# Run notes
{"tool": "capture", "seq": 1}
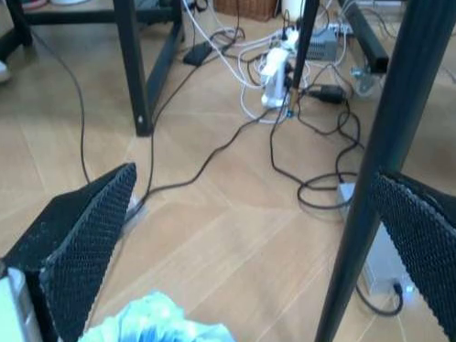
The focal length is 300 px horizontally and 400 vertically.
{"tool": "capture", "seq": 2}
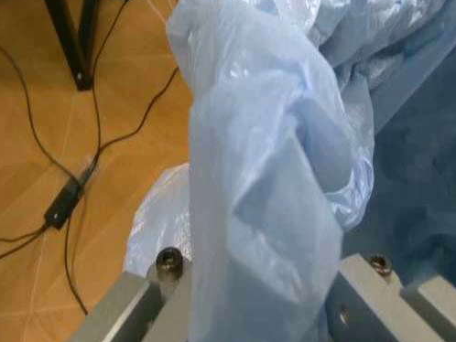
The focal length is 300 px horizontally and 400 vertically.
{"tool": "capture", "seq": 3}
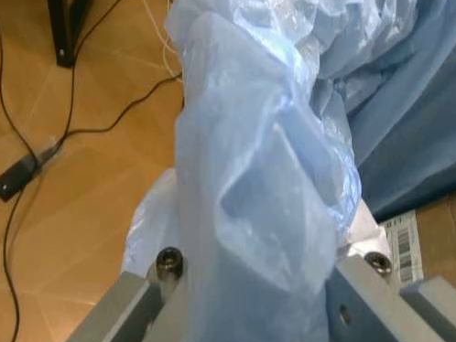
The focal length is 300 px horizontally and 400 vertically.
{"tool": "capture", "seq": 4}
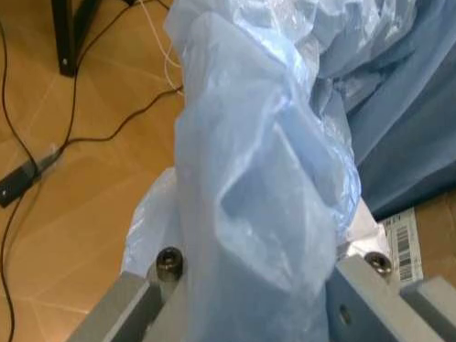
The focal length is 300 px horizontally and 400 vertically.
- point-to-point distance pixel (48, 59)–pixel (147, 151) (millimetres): 494
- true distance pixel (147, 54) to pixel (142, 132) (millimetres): 352
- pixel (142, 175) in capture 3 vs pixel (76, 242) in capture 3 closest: pixel (76, 242) in capture 3
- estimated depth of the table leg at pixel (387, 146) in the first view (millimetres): 345
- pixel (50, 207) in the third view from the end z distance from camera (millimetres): 928
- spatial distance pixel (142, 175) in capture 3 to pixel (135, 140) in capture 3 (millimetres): 121
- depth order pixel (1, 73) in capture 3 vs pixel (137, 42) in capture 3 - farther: pixel (137, 42) in capture 3
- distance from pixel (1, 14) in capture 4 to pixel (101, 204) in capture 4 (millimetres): 781
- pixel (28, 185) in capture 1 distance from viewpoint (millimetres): 965
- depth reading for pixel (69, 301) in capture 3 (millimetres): 826
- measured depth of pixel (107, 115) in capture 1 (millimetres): 1208
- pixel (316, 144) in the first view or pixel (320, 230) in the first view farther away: pixel (316, 144) in the first view
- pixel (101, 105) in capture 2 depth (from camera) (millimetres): 1154
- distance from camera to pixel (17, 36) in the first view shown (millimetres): 1666
